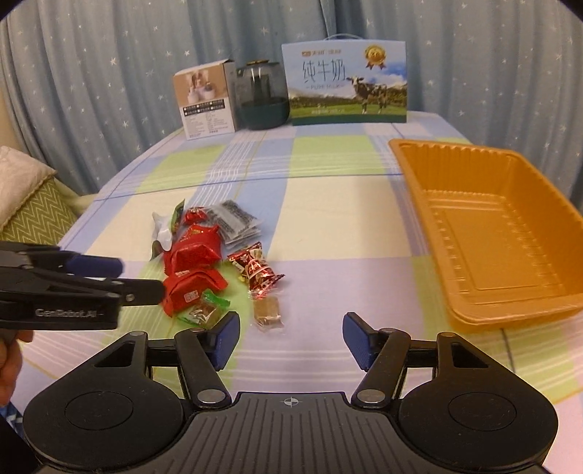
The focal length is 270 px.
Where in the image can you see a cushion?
(33, 204)

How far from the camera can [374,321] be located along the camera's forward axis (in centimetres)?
21.0

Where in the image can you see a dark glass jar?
(261, 97)

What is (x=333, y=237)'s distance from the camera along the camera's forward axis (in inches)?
11.49

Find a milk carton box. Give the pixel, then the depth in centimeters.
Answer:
(346,86), 52.1 centimeters

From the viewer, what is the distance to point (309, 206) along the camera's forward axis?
1.117 ft

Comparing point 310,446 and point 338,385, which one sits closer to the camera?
point 310,446

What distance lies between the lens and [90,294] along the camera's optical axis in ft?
0.390

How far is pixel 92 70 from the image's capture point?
0.680 m

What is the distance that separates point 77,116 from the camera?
31.33 inches

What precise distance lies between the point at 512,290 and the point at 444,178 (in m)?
0.183

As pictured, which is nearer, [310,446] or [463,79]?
[310,446]

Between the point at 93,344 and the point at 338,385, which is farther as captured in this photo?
the point at 93,344

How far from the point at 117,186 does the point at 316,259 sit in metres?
0.482

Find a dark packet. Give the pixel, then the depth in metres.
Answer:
[237,219], 0.302 metres

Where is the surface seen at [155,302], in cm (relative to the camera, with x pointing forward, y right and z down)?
(19.0, -10.5, 3.9)

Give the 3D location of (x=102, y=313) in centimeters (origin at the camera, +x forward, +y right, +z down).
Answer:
(12.7, -10.9, 3.5)

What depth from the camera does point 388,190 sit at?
0.348 m

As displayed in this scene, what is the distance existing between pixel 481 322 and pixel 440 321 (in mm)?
77

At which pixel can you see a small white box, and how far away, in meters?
(208, 102), 0.571 meters

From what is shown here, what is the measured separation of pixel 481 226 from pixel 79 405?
0.371 meters

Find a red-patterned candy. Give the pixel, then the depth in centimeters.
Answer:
[257,270], 24.6 centimeters

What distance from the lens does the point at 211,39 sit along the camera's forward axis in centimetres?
62.5
